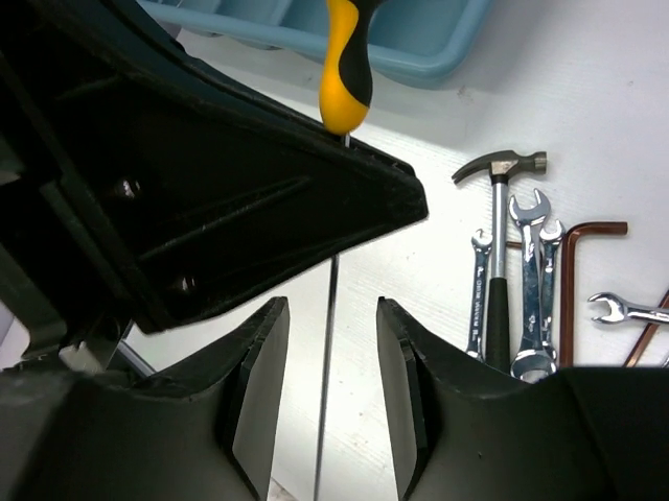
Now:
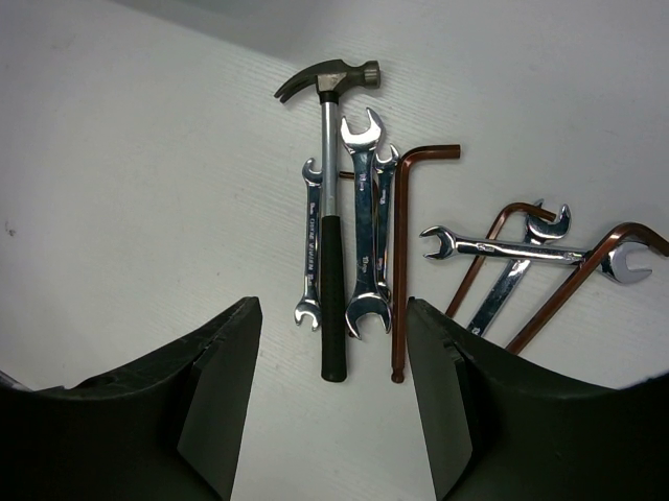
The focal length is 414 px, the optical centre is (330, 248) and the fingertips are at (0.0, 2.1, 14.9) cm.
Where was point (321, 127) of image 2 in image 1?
[491, 204]
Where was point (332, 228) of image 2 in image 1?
[500, 289]
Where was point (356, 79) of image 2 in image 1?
[527, 166]
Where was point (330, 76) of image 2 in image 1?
[503, 163]
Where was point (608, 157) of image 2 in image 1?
out of view
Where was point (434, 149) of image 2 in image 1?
[600, 225]
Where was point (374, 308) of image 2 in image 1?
[541, 366]
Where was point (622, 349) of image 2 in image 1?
out of view
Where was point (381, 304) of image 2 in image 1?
[547, 362]
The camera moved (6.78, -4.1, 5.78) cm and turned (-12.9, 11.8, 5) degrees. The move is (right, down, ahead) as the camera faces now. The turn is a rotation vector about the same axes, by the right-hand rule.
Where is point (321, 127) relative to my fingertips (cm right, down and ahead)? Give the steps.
Same point in image 1: (491, 204)
Lens distortion: small
Without the rotation = (491, 204) rotated by (12.9, -11.8, -5) degrees = (396, 100)
Shift in x = 396 - 321 = 75 px
Pixels from centre = 396 - 330 = 66 px
Depth = (focal length * move right - pixels from centre * move ahead) / shift = (414 * 6.78 - 66 * 5.78) / 75 = (2806.92 - 381.48) / 75 = 2425.44 / 75 = 32.3 cm
Right of the camera = (x - centre x) * depth / focal length = (321 - 330) * 32.3 / 414 = -0.7 cm
Down from the camera = (y - centre y) * depth / focal length = (127 - 248) * 32.3 / 414 = -9.4 cm
From the fingertips = (right, down, depth) - fingertips = (-0.7, -9.4, 32.3) - (0.0, 2.1, 14.9) = (-0.7, -11.5, 17.4) cm
Would the fingertips close on that exact spot? no
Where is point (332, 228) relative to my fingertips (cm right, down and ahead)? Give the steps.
Same point in image 1: (500, 289)
Lens distortion: small
Without the rotation = (500, 289) rotated by (12.9, -11.8, -5) degrees = (406, 185)
Shift in x = 406 - 332 = 74 px
Pixels from centre = 406 - 330 = 76 px
Depth = (focal length * move right - pixels from centre * move ahead) / shift = (414 * 6.78 - 76 * 5.78) / 74 = (2806.92 - 439.28) / 74 = 2367.64 / 74 = 32.0 cm
Right of the camera = (x - centre x) * depth / focal length = (332 - 330) * 32.0 / 414 = 0.2 cm
Down from the camera = (y - centre y) * depth / focal length = (228 - 248) * 32.0 / 414 = -1.5 cm
From the fingertips = (right, down, depth) - fingertips = (0.2, -1.5, 32.0) - (0.0, 2.1, 14.9) = (0.2, -3.6, 17.1) cm
Would the fingertips close on that exact spot? no
